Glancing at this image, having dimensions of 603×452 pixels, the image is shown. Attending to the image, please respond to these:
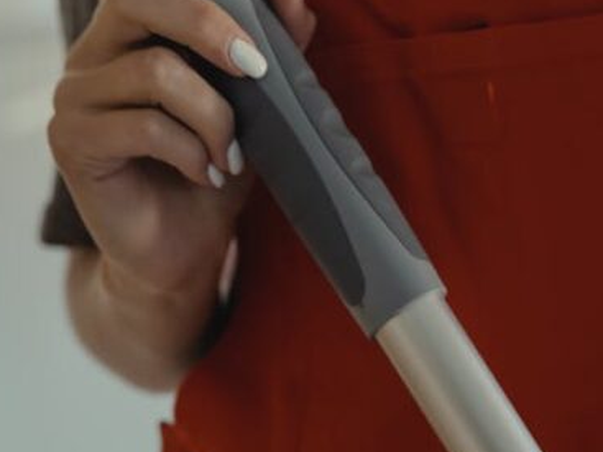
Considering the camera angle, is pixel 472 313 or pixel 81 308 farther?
pixel 81 308

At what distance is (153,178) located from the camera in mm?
625

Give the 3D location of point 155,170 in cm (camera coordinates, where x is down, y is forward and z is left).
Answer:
(-2, 63, 5)

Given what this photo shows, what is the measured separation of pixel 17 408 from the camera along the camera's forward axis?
2.27 m

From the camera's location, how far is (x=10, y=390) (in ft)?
7.43

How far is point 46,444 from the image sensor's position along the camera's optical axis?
228 cm

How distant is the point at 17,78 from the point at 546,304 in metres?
1.69

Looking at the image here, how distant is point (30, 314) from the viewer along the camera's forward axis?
225 cm

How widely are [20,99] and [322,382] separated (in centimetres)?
164

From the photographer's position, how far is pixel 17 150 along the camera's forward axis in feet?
7.28

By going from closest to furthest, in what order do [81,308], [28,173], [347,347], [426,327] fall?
[426,327] < [347,347] < [81,308] < [28,173]

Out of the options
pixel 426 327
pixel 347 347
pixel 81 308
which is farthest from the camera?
pixel 81 308

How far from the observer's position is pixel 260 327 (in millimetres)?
668

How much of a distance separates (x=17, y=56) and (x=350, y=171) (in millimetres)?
1701

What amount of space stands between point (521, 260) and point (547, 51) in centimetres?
8

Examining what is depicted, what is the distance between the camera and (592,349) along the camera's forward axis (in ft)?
1.99

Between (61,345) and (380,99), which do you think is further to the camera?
(61,345)

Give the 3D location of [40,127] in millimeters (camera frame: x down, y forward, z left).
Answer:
(-131, 2247, 348)

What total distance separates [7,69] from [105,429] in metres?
0.51

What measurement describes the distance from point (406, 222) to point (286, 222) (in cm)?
8

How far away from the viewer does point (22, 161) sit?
2223 mm

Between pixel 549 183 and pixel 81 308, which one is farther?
pixel 81 308

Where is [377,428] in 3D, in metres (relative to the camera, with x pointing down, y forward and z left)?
(0.08, 0.63, -0.03)
